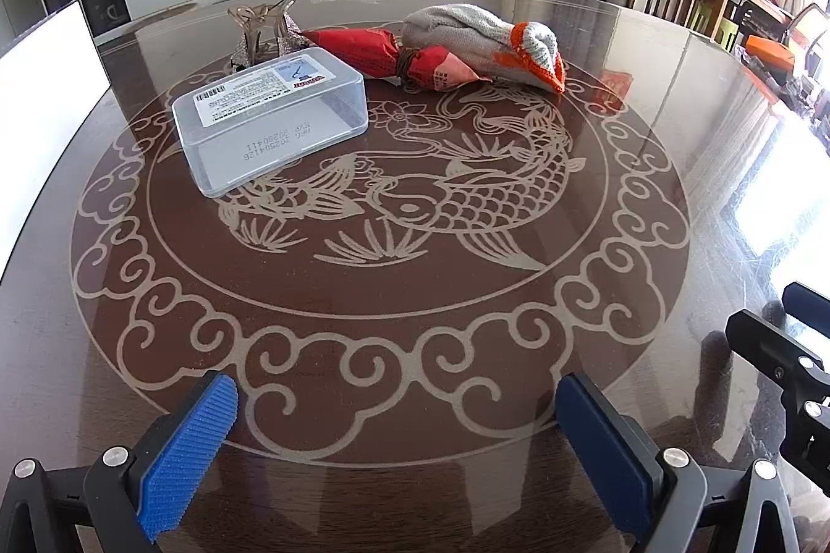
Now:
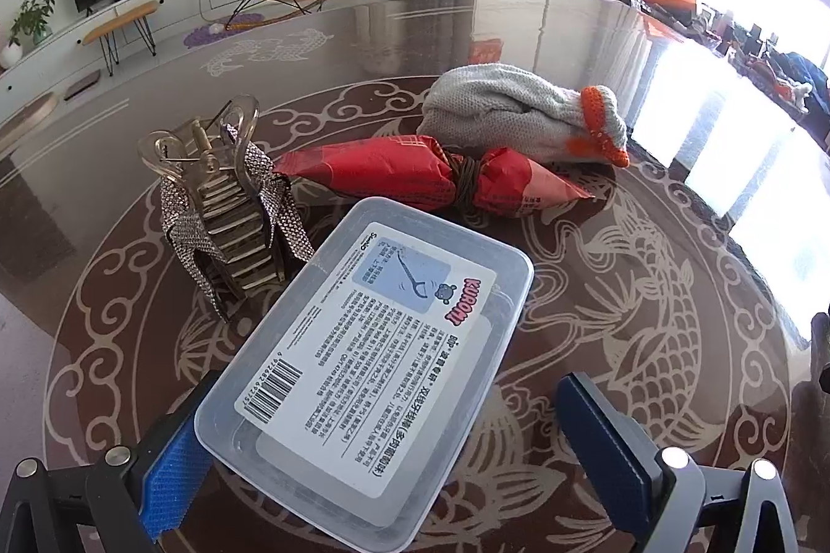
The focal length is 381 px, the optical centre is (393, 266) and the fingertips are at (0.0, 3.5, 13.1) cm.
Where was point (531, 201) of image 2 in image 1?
[440, 75]
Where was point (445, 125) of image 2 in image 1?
[412, 33]
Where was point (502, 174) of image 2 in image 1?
[423, 55]
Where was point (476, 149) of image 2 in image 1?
[426, 49]
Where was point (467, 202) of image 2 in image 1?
[403, 73]
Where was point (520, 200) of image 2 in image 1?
[432, 73]
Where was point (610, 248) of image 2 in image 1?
[505, 126]
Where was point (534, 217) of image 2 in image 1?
[455, 96]
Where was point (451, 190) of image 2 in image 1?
[392, 62]
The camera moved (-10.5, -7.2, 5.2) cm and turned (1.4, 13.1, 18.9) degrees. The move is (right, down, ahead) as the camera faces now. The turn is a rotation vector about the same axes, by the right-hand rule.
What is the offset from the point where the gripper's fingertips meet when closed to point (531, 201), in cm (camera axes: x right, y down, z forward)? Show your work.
In image 1: (440, 75)
Lens distortion: noticeable, but triangulation still works here
Corrected for the turn = (440, 75) rotated by (-1.4, -13.1, -18.9) degrees = (291, 93)
Parallax in x = 291 - 531 = -240 px
Pixels from centre = 291 - 393 = -102 px
Depth = (focal length * move right - pixels from centre * move ahead) / parallax = (381 * (-10.5) - (-102) * 5.2) / (-240) = (-4000.5 - (-530.4)) / (-240) = -3470.1 / (-240) = 14.5 cm
Right of the camera ≈ 5.6 cm
Down from the camera ≈ -2.6 cm
From the fingertips = (right, down, depth) - fingertips = (5.6, -2.6, 14.5) - (0.0, 3.5, 13.1) = (5.6, -6.1, 1.4) cm
Between the fingers? no
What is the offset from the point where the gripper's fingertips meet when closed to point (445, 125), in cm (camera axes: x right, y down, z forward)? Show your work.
In image 1: (412, 33)
Lens distortion: too large to triangulate
Estimated depth ≈ 15.1 cm
Right of the camera ≈ 2.2 cm
Down from the camera ≈ -5.9 cm
From the fingertips = (right, down, depth) - fingertips = (2.2, -5.9, 15.1) - (0.0, 3.5, 13.1) = (2.2, -9.4, 2.0) cm
Between the fingers? no
